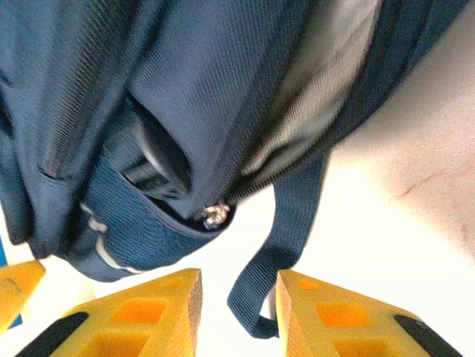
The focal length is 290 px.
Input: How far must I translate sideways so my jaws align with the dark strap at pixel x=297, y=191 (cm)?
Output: Right 2.6 cm
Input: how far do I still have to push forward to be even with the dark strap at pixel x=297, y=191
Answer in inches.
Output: 1.8 in
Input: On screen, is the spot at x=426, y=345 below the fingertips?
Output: Yes
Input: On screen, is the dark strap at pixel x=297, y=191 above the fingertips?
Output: Yes
